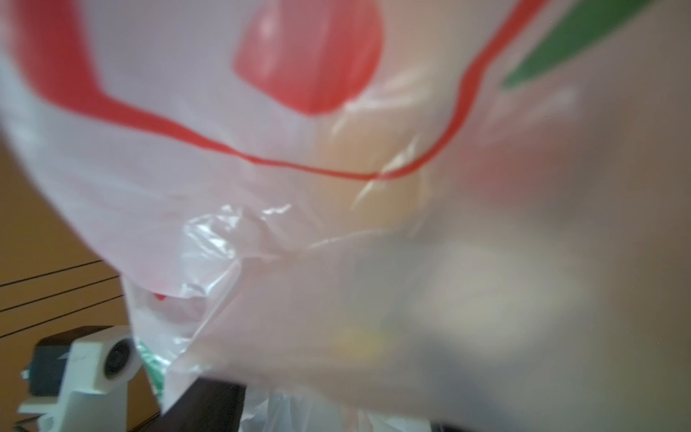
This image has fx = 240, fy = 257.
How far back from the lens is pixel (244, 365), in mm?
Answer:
87 millimeters.
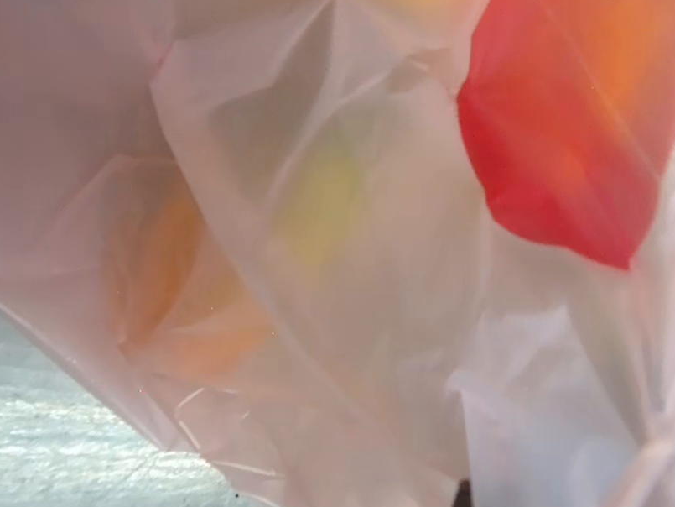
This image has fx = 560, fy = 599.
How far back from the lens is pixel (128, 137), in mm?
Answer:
173 millimeters.
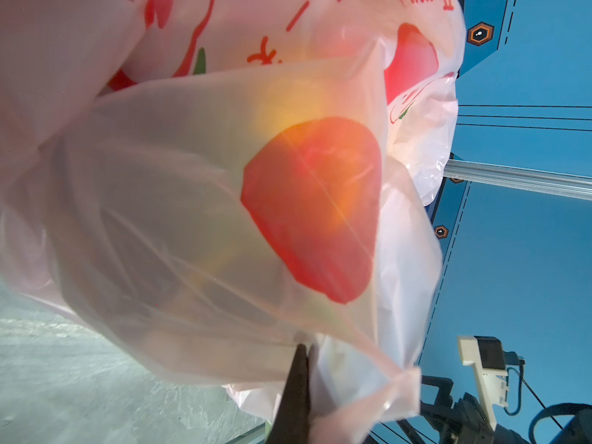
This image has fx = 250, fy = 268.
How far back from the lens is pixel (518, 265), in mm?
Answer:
675 millimeters.
